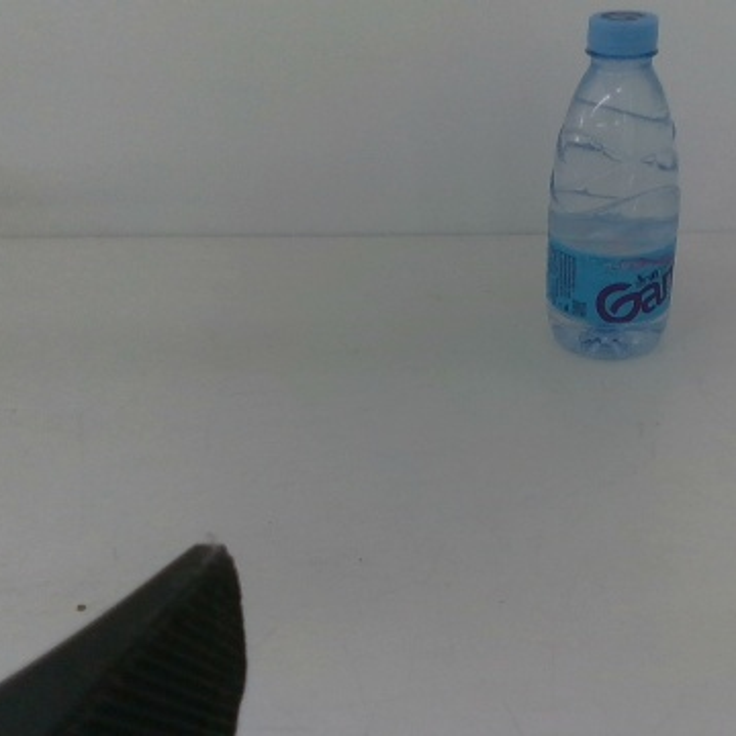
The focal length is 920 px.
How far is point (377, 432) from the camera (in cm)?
42.9
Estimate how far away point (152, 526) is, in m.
0.374
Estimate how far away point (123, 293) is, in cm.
56.0
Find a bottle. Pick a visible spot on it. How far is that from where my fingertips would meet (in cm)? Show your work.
Where the fingertips would meet: pixel (520, 622), depth: about 11.9 cm
Bottle: pixel (614, 185), depth: about 43.6 cm
Ahead = object depth - fingertip depth = 43.6 - 11.9 = 31.7 cm
Right of the fingertips: about 6.4 cm
Down from the fingertips: about -12.1 cm
Straight-line distance = sqrt(ahead^2 + right^2 + down^2) = sqrt(31.7^2 + 6.4^2 + (-12.1)^2) = 34.5 cm
